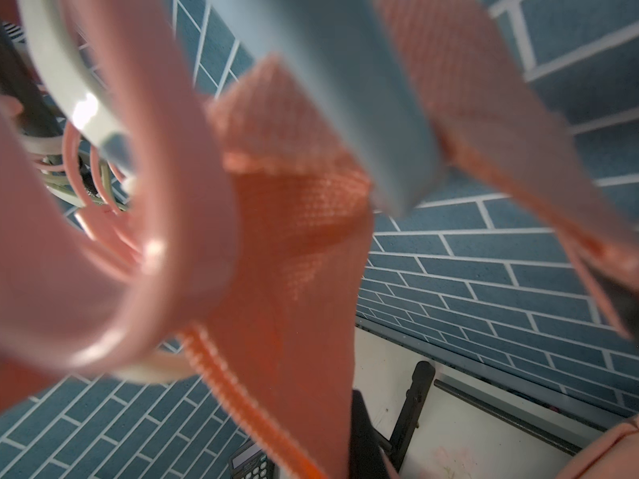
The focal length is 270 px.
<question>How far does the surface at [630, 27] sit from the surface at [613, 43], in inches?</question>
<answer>approximately 0.3 inches</answer>
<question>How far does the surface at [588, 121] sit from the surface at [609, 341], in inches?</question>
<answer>approximately 9.1 inches</answer>
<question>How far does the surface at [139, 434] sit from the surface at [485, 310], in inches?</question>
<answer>approximately 28.5 inches</answer>
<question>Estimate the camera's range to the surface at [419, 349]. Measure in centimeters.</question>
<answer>approximately 56.9 centimeters</answer>
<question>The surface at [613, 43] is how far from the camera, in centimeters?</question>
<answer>approximately 12.9 centimeters</answer>
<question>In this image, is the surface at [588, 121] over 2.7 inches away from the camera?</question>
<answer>yes</answer>
